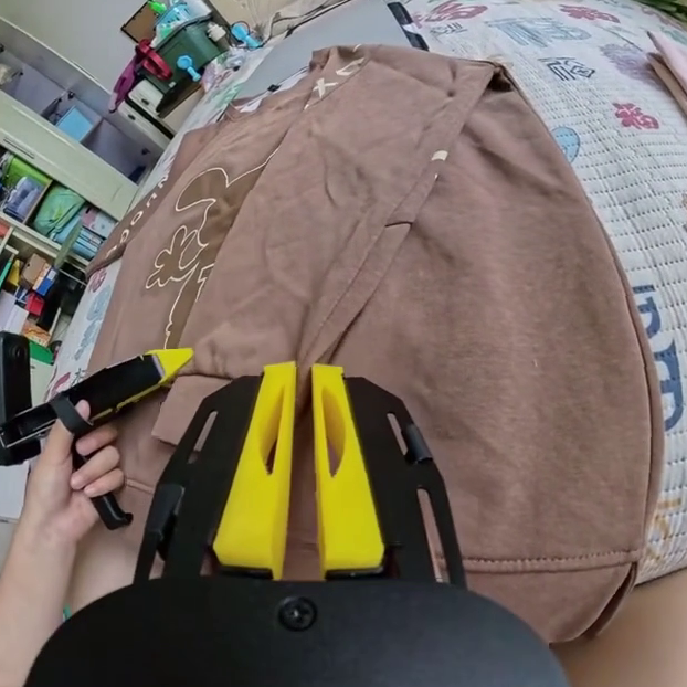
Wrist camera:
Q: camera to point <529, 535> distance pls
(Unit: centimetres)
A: roughly 11.2 centimetres
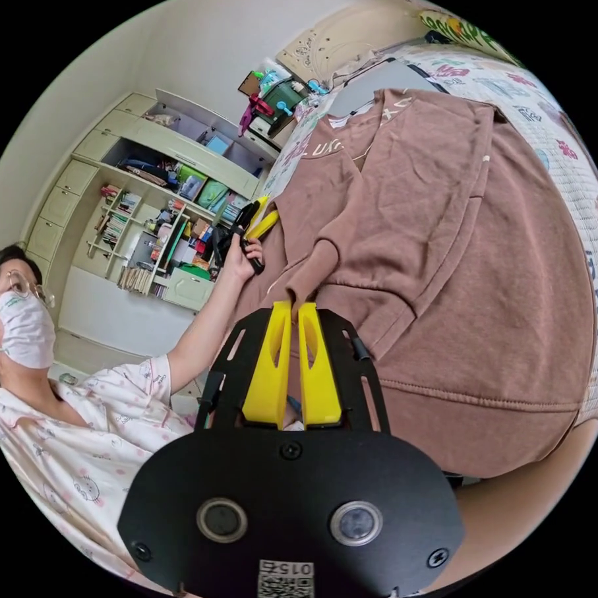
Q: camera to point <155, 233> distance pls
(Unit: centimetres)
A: roughly 204.3 centimetres
